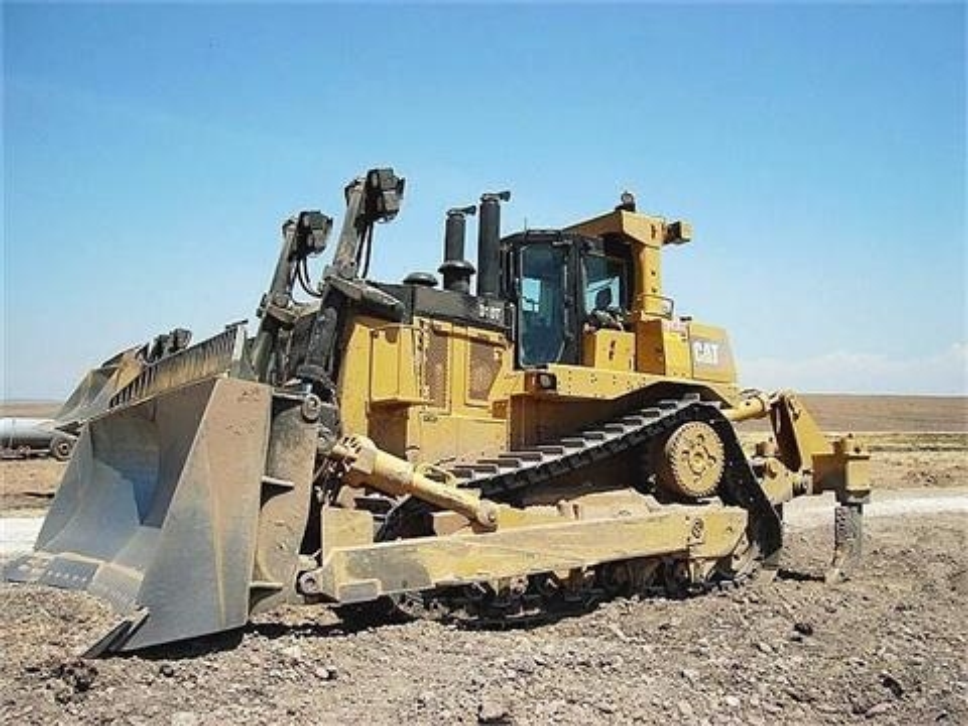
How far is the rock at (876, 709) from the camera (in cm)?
546.1
